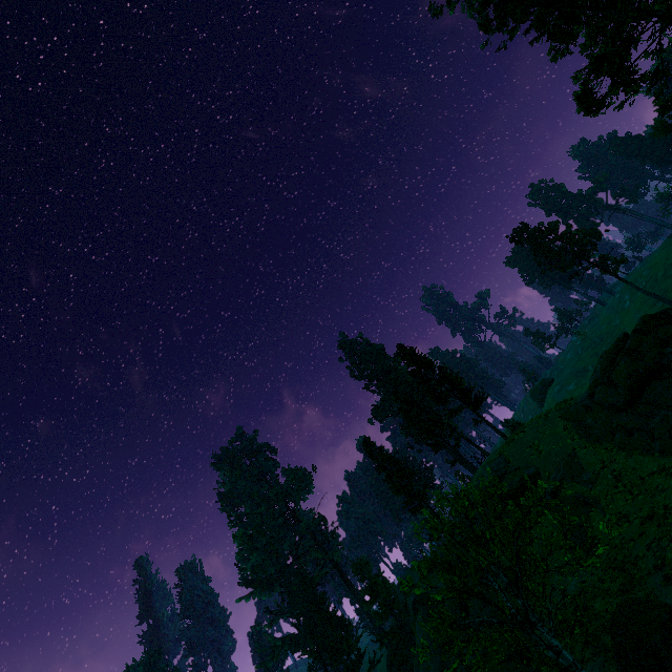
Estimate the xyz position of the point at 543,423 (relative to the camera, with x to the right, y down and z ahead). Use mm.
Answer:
(18323, 7747, 29688)

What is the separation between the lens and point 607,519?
70.2 ft

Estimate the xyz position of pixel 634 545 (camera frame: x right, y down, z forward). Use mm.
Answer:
(16934, 11875, 19047)

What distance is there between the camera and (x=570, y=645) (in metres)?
18.3

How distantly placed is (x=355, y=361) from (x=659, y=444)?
53.9 meters

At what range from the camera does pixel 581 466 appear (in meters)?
24.5

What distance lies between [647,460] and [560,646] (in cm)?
1545

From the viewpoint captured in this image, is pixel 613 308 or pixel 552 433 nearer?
pixel 552 433

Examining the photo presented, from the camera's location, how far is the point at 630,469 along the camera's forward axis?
2169 centimetres

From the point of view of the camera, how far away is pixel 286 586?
68.4 m

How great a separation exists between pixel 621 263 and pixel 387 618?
6665 centimetres

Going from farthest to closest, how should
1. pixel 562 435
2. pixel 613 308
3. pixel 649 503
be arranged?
pixel 613 308
pixel 562 435
pixel 649 503

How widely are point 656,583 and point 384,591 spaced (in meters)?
53.7

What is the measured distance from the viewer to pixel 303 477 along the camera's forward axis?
235ft

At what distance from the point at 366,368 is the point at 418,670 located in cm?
4360

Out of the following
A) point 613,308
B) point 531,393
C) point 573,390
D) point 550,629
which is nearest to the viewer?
point 550,629

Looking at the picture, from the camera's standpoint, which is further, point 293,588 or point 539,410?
point 539,410

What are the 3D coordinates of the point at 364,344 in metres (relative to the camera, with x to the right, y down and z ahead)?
(6.29, 1.95, 73.25)

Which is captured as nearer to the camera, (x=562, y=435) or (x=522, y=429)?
(x=562, y=435)

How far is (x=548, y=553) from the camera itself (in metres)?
14.7

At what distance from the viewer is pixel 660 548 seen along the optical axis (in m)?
17.5

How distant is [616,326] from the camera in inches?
2415

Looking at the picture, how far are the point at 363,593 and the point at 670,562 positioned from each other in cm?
5363
